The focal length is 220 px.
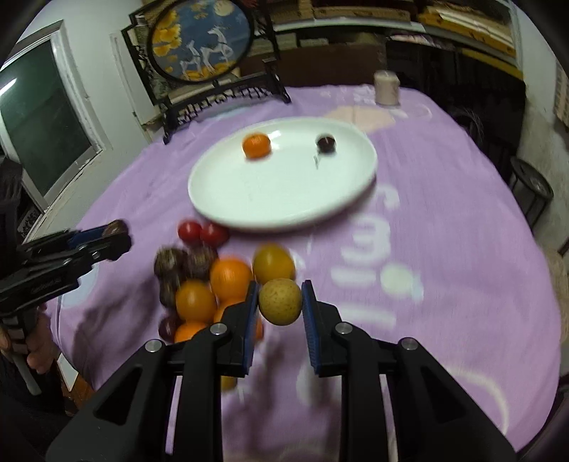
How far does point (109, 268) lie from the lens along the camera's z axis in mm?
246

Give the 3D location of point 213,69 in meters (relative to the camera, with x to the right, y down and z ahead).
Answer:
(-0.195, -0.467, 0.478)

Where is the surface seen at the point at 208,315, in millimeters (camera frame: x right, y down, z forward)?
(-59, 68, 162)

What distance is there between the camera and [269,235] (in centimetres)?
23.3

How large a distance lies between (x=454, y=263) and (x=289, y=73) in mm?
1293

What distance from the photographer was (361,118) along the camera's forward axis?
388mm

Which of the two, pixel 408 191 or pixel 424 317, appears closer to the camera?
pixel 424 317

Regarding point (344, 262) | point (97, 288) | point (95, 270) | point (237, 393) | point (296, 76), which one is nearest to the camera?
point (237, 393)

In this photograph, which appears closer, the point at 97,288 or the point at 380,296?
the point at 380,296

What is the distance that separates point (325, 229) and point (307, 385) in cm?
15.1

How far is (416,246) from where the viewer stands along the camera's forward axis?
18.5cm

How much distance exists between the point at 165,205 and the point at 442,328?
38.8 cm

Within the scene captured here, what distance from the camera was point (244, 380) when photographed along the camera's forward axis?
0.464ft

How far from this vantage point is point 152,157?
1.608 feet

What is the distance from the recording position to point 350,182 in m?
0.25

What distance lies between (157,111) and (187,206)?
60.81 inches

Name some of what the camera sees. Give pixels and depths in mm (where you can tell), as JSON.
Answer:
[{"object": "black stand", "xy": [202, 46]}, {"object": "yellow-brown pear", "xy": [280, 302], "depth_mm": 103}, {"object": "pale jar", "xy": [387, 87], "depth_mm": 397}, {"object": "yellow fruit", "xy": [273, 263], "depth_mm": 177}]

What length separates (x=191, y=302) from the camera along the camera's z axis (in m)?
0.16
